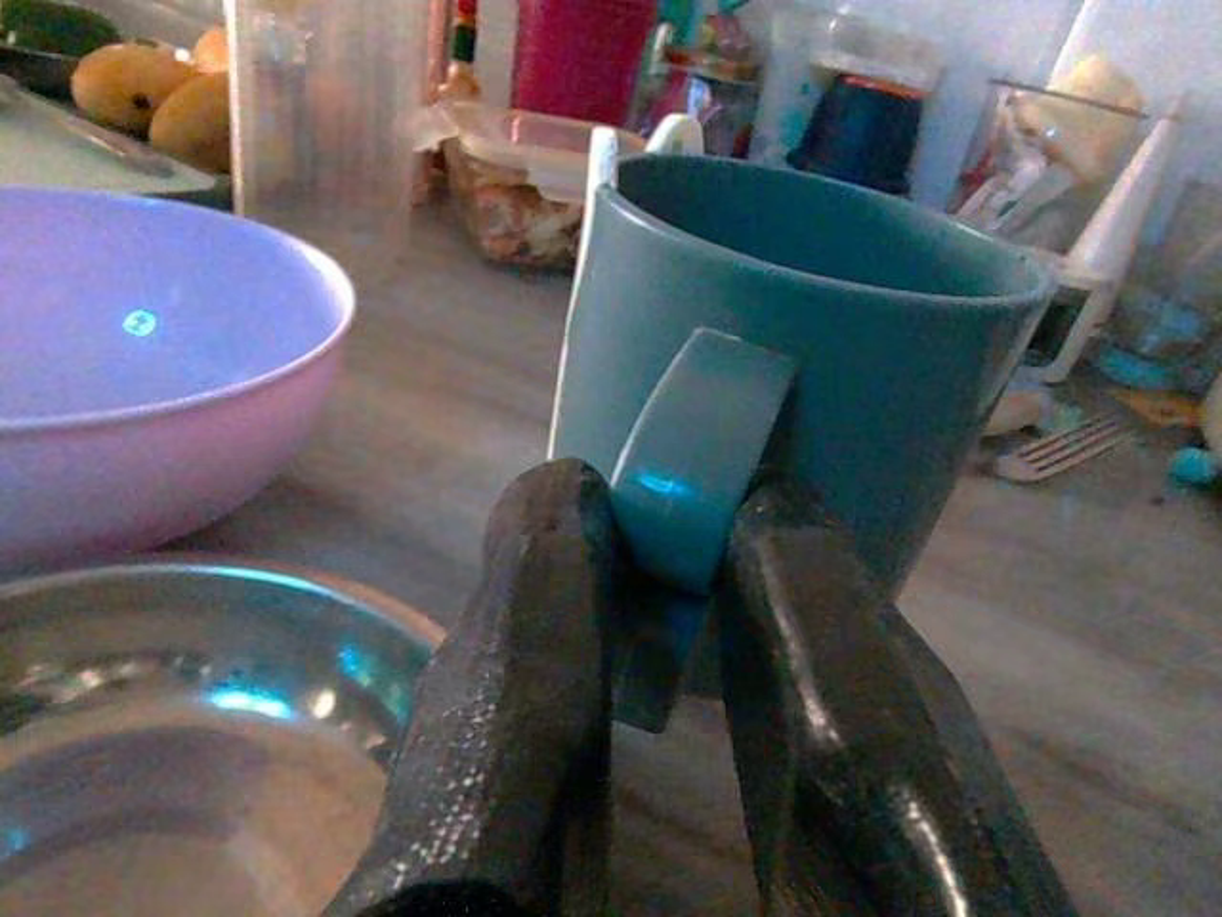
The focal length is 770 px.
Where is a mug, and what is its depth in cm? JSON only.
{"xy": [808, 325], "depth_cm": 10.4}
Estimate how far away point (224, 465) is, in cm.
17.2
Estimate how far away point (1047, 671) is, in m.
0.225
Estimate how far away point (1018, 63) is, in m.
0.495
